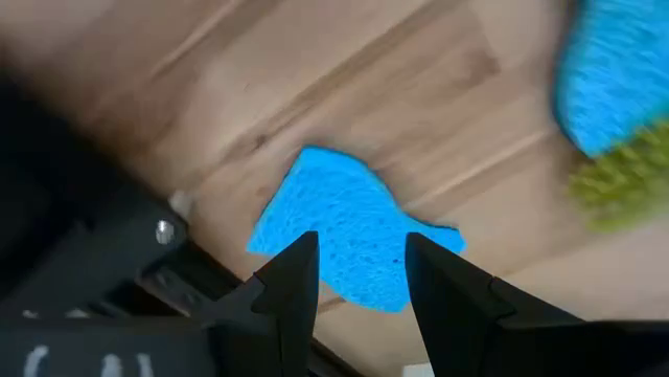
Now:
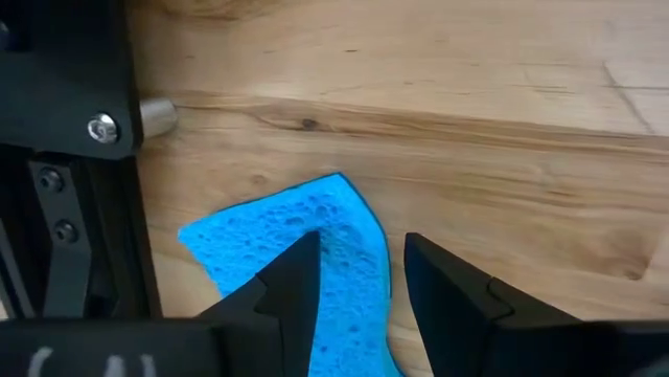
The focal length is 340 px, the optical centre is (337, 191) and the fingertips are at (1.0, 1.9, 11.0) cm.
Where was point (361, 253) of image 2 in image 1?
[352, 179]
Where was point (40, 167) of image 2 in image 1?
[149, 278]
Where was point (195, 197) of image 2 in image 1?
[237, 227]
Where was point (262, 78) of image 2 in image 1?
[216, 136]
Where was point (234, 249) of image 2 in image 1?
[284, 233]
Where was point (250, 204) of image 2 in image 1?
[271, 203]
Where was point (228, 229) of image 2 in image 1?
[271, 225]
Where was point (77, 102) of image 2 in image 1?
[140, 228]
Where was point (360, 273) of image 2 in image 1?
[359, 190]
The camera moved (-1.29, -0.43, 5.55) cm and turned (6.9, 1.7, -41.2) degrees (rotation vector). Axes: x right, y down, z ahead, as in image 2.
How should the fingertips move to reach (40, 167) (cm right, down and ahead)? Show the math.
In image 1: (149, 278)
Lens distortion: small
Corrected for the turn = (149, 278) rotated by (-6.9, -1.7, 41.2) degrees = (108, 165)
Parallax in x = 108 − 40 = 68 px
Pixels from centre = 108 − 337 = -229 px
Depth = (focal length × move right − pixels from centre × move ahead) / parallax = (340 × (-1.29) − (-229) × 5.55) / 68 = (-438.6 − (-1270.95)) / 68 = 832.35 / 68 = 12.2 cm
Right of the camera = (x − centre x) × depth / focal length = (40 − 337) × 12.2 / 340 = -10.7 cm
Down from the camera = (y − centre y) × depth / focal length = (167 − 191) × 12.2 / 340 = -0.9 cm
From the fingertips = (right, down, depth) − fingertips = (-10.7, -0.9, 12.2) − (1.0, 1.9, 11.0) = (-11.7, -2.8, 1.2) cm
Between the fingers? no
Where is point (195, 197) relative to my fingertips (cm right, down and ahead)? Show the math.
In image 1: (237, 227)
Lens distortion: small
Corrected for the turn = (237, 227) rotated by (-6.9, -1.7, 41.2) degrees = (213, 186)
Parallax in x = 213 − 195 = 18 px
Pixels from centre = 213 − 337 = -124 px
Depth = (focal length × move right − pixels from centre × move ahead) / parallax = (340 × (-1.29) − (-124) × 5.55) / 18 = (-438.6 − (-688.2)) / 18 = 249.6 / 18 = 13.9 cm
Right of the camera = (x − centre x) × depth / focal length = (195 − 337) × 13.9 / 340 = -5.8 cm
Down from the camera = (y − centre y) × depth / focal length = (197 − 191) × 13.9 / 340 = 0.2 cm
From the fingertips = (right, down, depth) − fingertips = (-5.8, 0.2, 13.9) − (1.0, 1.9, 11.0) = (-6.8, -1.7, 2.9) cm
Between the fingers? no
